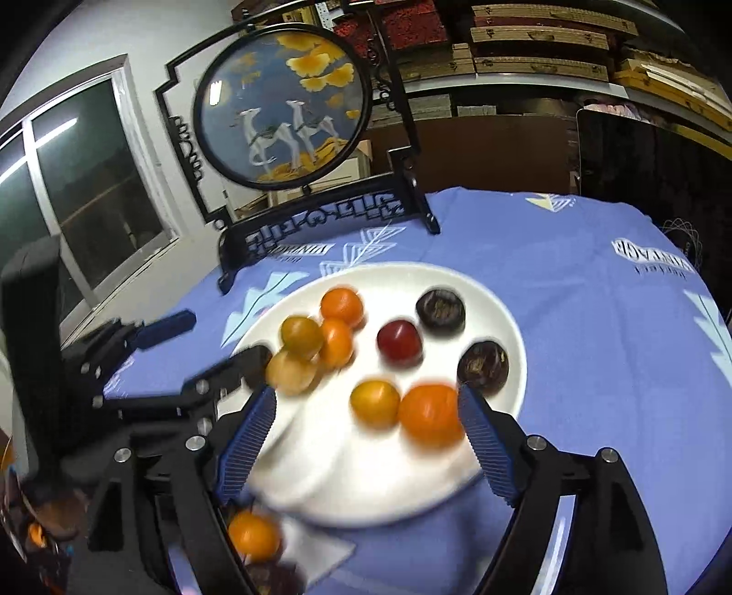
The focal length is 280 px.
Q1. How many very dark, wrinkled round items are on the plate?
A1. There are two very dark, wrinkled round items on the plate.

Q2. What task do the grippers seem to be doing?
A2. Moving small fruits with a plate

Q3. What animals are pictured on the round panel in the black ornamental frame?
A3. The panel shows two pale, deer-like animals.

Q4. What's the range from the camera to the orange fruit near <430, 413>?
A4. Maybe 6.0 inches.

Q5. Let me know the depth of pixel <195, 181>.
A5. Estimated at 15.5 inches.

